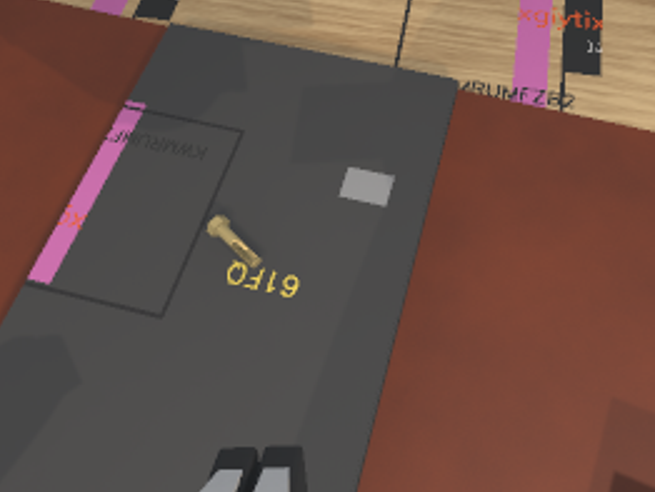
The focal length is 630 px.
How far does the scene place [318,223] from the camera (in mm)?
269

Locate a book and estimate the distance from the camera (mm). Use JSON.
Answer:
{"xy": [188, 315], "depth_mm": 258}

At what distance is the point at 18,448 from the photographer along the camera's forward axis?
0.245 m

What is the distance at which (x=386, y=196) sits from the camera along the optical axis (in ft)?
0.888

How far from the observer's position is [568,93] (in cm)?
29.9

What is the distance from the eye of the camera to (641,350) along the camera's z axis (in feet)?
0.805

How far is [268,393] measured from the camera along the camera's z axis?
243mm

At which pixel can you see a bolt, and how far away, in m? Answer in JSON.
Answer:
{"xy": [231, 238], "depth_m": 0.263}

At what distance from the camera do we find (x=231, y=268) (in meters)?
0.265
